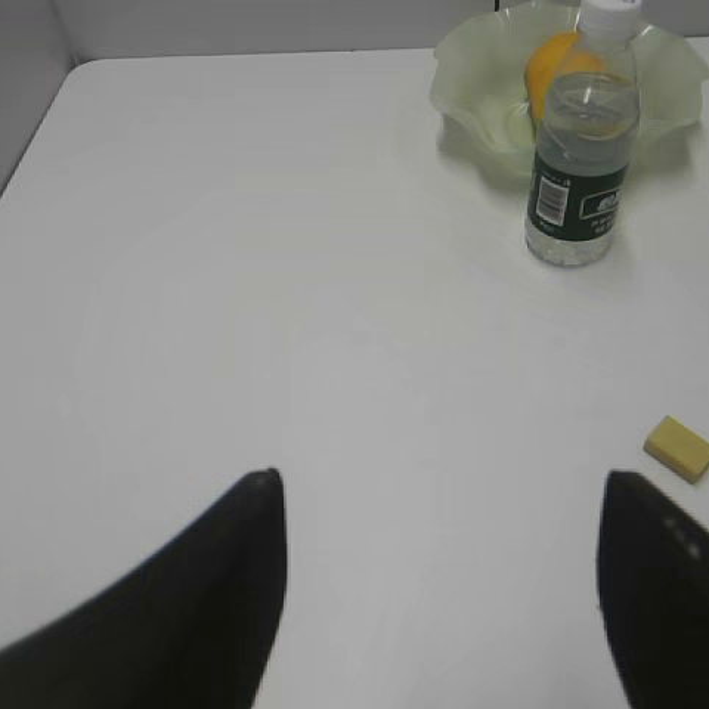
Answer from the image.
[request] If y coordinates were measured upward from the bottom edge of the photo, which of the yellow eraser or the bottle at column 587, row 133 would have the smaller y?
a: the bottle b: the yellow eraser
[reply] b
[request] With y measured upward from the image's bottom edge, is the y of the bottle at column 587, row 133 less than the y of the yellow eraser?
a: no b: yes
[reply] a
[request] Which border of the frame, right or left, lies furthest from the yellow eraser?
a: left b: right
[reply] a
